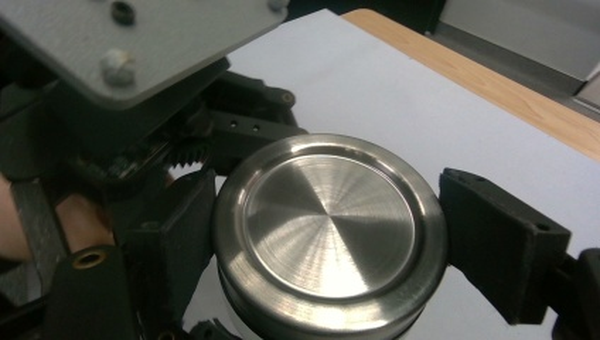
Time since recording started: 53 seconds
Input: How much distance separates the camera from pixel (579,43) (centimeters)?
Output: roughly 131.9 centimeters
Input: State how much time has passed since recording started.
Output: 53 seconds
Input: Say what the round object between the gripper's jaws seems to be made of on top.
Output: Brushed metal
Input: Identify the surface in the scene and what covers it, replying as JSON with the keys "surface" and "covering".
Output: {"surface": "light wooden table", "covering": "white sheet"}
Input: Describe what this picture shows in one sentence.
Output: A round, shiny silver lid or container top sits between the two black jaws of a gripper, above a white sheet on a wooden table.
Input: The lid @ (329,230): more than 5 centimeters from the lens or not? Answer yes or no.
Output: yes
